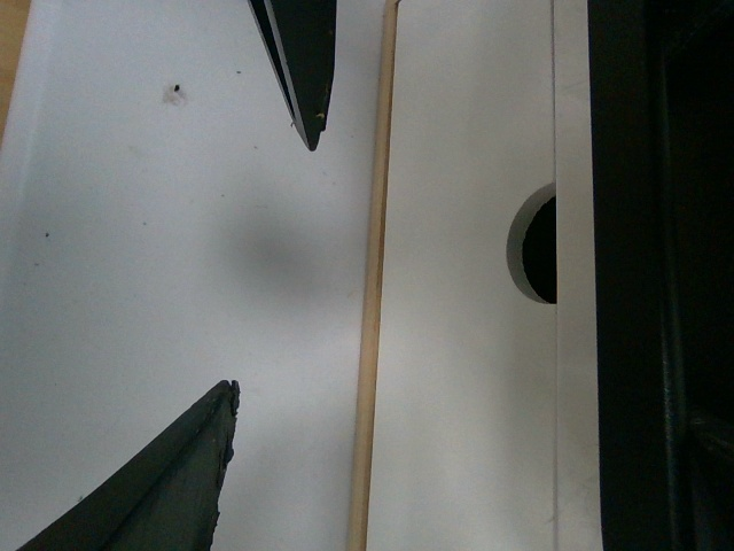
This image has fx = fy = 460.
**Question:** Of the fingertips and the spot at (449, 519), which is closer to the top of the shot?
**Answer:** The fingertips

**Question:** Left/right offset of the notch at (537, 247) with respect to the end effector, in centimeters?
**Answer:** 4.9 centimeters right

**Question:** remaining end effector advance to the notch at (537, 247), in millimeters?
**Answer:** Approximately 64 millimeters

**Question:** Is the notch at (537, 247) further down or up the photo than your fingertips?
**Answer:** Up

